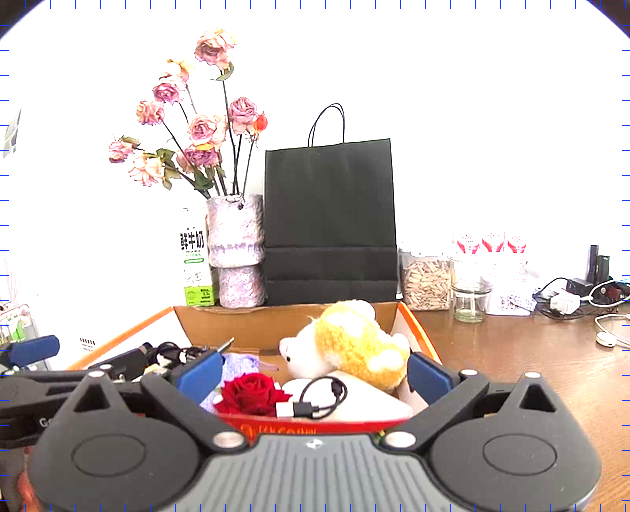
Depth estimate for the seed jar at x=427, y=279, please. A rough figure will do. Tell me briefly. The depth is 21 inches.
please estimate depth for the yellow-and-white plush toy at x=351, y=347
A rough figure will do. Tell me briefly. 10 inches.
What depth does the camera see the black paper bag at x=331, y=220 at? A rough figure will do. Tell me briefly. The camera is 21 inches from the black paper bag at x=331, y=220.
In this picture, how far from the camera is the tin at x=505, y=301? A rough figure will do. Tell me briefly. Roughly 19 inches.
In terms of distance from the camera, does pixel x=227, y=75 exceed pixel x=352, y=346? yes
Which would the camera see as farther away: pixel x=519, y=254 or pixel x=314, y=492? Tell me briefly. Pixel x=519, y=254 sits farther back.
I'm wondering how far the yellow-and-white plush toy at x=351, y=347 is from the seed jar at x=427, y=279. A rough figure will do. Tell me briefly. Looks like 13 inches.
